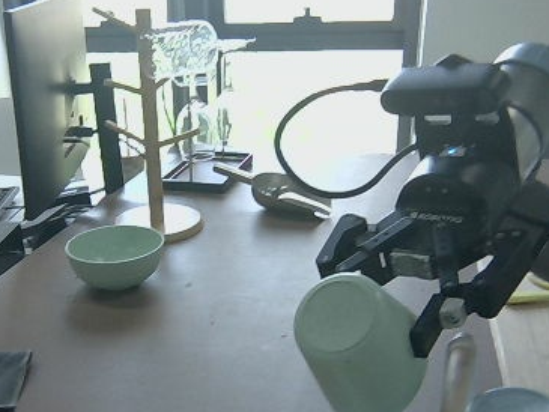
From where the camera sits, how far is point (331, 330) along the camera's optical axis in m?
0.449

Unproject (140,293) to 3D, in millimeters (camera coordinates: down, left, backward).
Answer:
(113, 172, -887)

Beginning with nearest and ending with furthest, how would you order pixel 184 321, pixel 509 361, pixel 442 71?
pixel 442 71
pixel 509 361
pixel 184 321

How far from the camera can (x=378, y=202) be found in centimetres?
114.0

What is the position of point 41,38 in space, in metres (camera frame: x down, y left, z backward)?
(-0.249, 0.347, -1.045)

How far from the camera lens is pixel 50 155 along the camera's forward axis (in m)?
1.091

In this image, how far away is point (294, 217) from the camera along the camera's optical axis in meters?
1.094

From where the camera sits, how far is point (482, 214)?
18.40 inches

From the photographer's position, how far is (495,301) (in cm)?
45.4

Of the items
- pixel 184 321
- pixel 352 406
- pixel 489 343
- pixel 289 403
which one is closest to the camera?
pixel 352 406

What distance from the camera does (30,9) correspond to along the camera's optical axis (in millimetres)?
1005

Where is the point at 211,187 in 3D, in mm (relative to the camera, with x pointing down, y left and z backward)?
(-33, 111, -1225)

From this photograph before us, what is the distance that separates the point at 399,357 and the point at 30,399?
1.350 feet

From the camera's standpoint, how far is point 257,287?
88.7cm

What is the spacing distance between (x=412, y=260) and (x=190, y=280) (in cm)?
47.0

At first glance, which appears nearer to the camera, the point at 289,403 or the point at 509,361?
the point at 289,403

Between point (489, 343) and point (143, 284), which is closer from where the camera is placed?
point (489, 343)

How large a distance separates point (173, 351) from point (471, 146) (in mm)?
412

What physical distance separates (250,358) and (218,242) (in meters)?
0.306

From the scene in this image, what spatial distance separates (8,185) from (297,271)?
0.801 meters

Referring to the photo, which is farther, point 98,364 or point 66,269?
point 66,269

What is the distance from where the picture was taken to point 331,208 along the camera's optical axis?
1120 millimetres

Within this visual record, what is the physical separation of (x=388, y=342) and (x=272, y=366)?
29.7 centimetres
